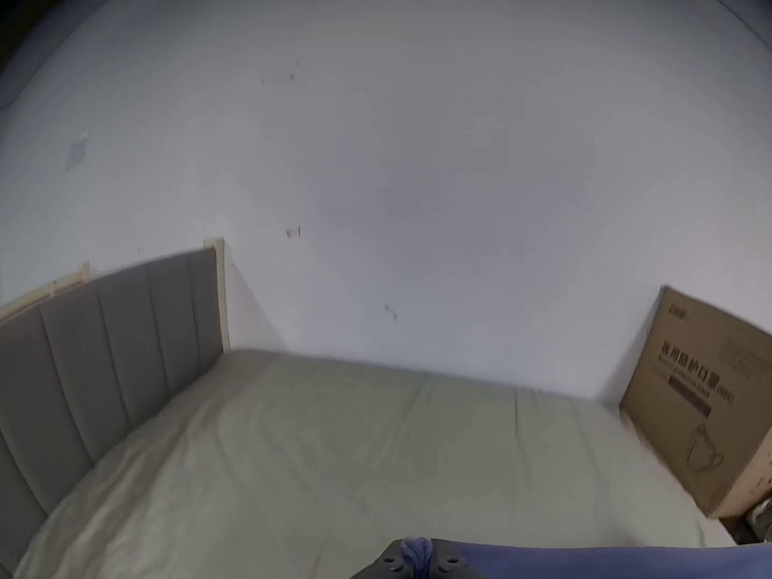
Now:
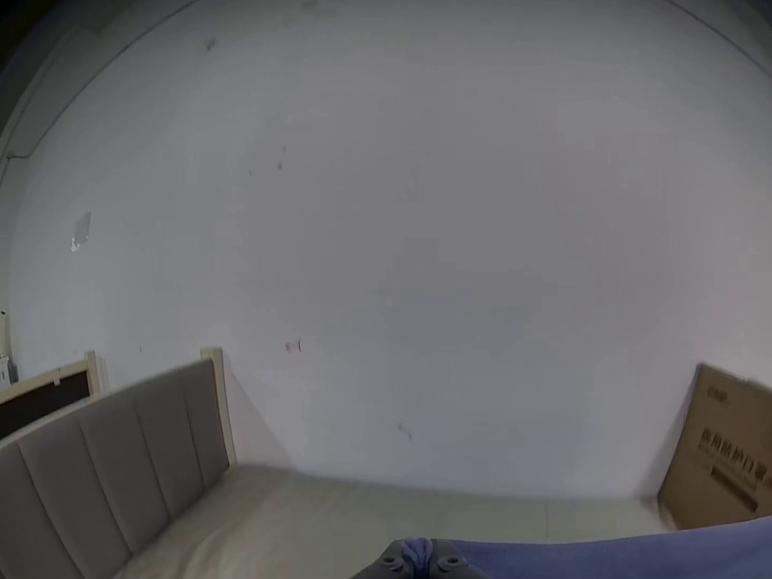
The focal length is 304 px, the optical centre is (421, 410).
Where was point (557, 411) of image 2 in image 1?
[528, 304]
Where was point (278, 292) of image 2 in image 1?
[283, 188]
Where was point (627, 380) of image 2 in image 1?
[593, 286]
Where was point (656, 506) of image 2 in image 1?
[619, 412]
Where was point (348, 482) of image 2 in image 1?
[336, 361]
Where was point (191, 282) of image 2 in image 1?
[196, 184]
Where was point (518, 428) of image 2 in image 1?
[492, 316]
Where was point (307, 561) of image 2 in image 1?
[300, 413]
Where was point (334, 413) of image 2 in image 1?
[327, 296]
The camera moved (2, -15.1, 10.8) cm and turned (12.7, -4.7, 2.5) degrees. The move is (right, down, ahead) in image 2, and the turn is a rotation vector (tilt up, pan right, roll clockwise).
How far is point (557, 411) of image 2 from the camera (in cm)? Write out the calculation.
In image 1: (528, 304)
Lens distortion: too large to triangulate
Estimated depth: about 79.4 cm
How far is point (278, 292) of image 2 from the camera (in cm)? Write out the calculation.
In image 1: (283, 188)
Lens distortion: too large to triangulate
Estimated depth: about 75.1 cm
